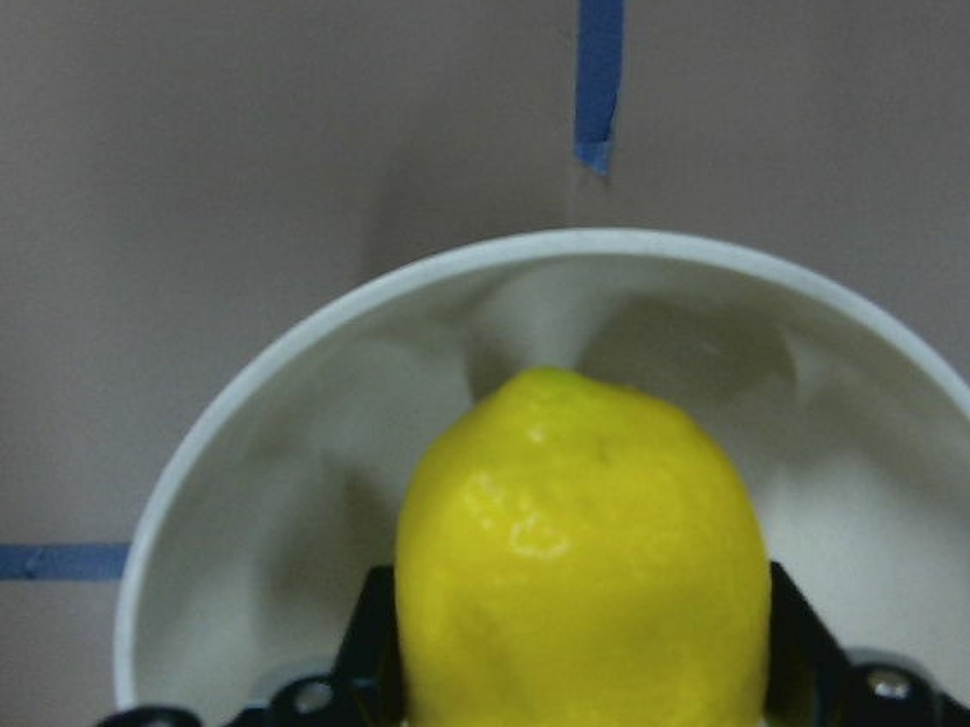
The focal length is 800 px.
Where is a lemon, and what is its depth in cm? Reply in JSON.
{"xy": [584, 571], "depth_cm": 13.3}
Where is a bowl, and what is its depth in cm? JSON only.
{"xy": [895, 503], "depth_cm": 18.0}
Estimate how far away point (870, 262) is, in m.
0.187
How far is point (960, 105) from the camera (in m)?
0.178
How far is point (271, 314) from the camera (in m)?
0.193
